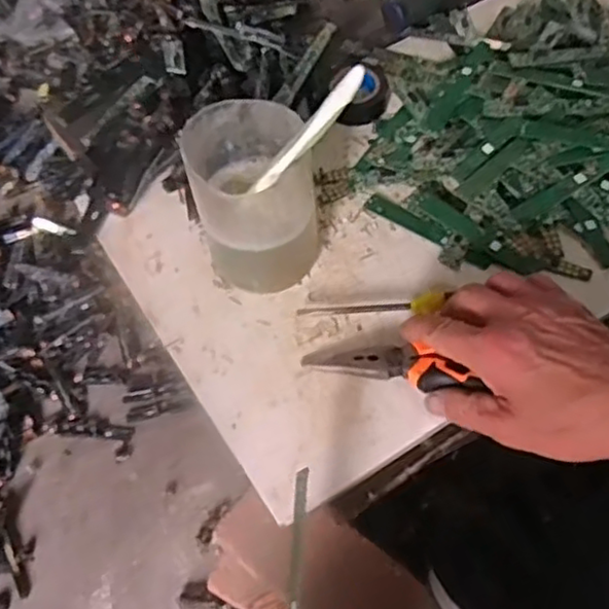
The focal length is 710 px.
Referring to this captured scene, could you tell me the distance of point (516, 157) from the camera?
1.619 ft

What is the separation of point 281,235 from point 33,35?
3.404 ft

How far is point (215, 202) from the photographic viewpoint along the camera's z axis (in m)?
0.41

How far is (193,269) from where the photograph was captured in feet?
1.58

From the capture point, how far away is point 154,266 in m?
0.48

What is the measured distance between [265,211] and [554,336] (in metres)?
0.18

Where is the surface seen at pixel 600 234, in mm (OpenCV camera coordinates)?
(200, -47, 475)

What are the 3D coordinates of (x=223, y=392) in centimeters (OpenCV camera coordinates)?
(-5.0, 5.4, 43.4)

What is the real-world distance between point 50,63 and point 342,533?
37.26 inches

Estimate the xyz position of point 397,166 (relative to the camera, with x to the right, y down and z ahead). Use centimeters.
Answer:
(6.8, -10.0, 51.8)

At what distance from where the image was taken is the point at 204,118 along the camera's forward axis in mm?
425

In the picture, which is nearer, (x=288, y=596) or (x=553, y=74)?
(x=553, y=74)

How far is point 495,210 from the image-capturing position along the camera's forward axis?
486 millimetres

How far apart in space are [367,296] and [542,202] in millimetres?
139

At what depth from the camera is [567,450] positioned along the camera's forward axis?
34.6cm

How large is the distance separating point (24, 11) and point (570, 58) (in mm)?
1066

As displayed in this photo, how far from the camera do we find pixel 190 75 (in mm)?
546

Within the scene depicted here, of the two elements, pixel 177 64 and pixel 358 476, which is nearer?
pixel 358 476

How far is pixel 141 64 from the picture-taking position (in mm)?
595

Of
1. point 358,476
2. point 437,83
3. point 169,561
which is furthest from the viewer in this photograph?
point 169,561

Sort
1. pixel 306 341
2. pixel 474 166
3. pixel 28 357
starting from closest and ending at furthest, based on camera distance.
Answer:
pixel 306 341 < pixel 474 166 < pixel 28 357

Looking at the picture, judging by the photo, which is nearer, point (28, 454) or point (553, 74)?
point (553, 74)

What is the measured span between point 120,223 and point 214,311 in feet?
0.33
